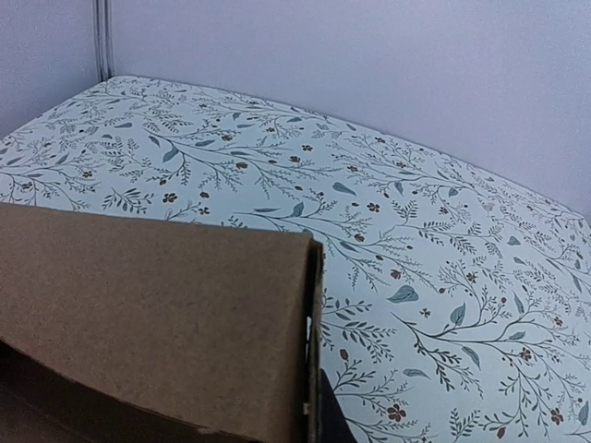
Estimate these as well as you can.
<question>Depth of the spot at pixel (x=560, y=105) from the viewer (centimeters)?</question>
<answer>Approximately 39.5 cm.</answer>
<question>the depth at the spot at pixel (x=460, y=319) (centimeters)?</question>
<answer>I'd estimate 26.6 cm.</answer>
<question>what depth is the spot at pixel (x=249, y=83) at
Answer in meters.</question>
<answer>Estimated at 0.564 m.</answer>
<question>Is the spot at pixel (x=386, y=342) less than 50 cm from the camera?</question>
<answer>Yes.</answer>
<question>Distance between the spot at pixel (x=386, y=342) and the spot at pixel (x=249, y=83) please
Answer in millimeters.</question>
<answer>I'd say 514 mm.</answer>
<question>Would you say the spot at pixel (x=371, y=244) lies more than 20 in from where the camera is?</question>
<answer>No.</answer>
